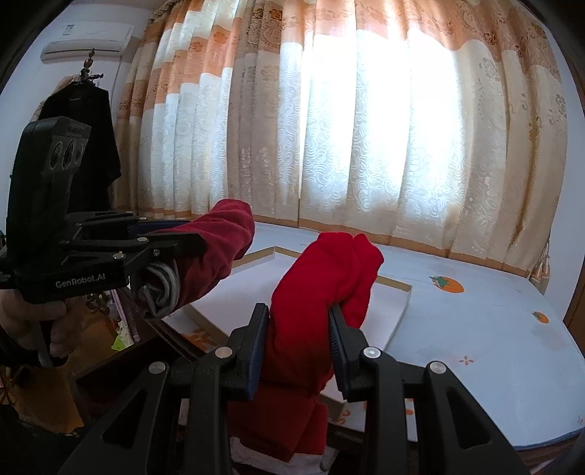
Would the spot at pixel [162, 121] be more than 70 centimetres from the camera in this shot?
Yes.
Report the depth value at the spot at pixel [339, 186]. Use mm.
Maybe 645 millimetres.
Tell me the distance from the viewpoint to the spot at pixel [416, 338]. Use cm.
24.2 centimetres or so.
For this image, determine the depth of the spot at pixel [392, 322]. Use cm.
The camera is 27.9 centimetres from the spot at pixel [392, 322].
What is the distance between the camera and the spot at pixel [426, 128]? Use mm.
Its depth is about 454 millimetres.
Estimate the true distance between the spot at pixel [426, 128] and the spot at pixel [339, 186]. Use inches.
approx 12.5 inches
